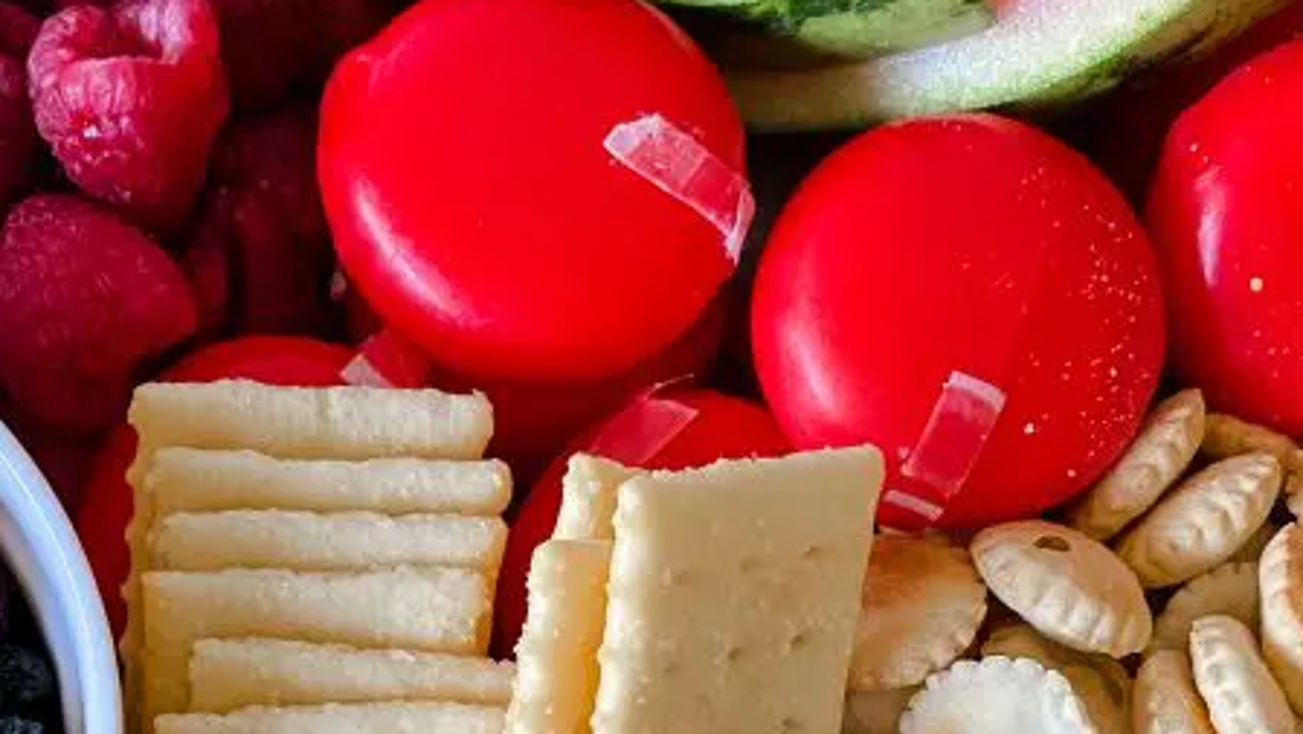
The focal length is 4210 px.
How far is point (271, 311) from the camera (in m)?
0.432
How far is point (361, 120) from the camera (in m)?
0.411
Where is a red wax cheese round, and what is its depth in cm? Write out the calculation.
Position in the image: (535, 178)
Edges: (332, 76), (729, 277)
Size in pixels = √((729 - 332)² + (277 - 76)²) = 445 px
True size ≈ 4.4 cm
Distance from the camera = focal length × true size / size in pixels = 4210 × 4.4 / 445 = 41.6 cm
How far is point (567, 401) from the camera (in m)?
0.431
